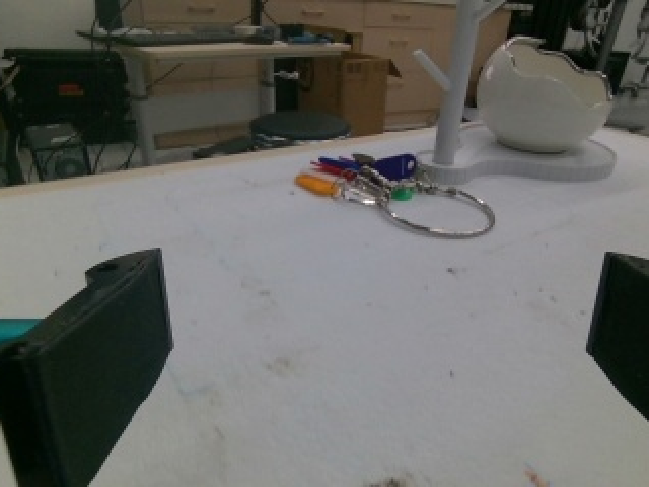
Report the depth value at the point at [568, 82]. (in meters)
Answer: 0.486 m
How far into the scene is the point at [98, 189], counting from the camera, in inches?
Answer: 13.8 in
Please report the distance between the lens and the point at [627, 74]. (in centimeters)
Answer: 334.1 cm
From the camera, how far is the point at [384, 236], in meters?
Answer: 0.301 m
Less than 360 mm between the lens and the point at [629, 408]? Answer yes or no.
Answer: yes
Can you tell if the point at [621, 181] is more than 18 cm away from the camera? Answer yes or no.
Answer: yes
